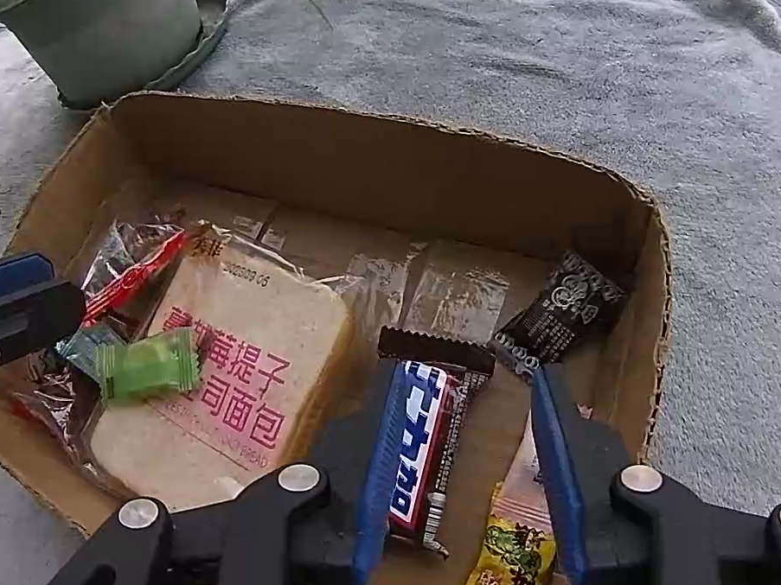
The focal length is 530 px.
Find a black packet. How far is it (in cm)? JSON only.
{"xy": [560, 320], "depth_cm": 19.6}
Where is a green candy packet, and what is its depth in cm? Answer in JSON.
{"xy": [150, 376], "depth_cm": 16.4}
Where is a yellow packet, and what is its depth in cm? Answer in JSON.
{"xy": [508, 553], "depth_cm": 15.4}
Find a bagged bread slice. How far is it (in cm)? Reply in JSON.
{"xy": [253, 354], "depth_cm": 16.7}
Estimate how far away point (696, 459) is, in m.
0.179
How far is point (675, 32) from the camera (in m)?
0.309
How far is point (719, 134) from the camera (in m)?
0.262
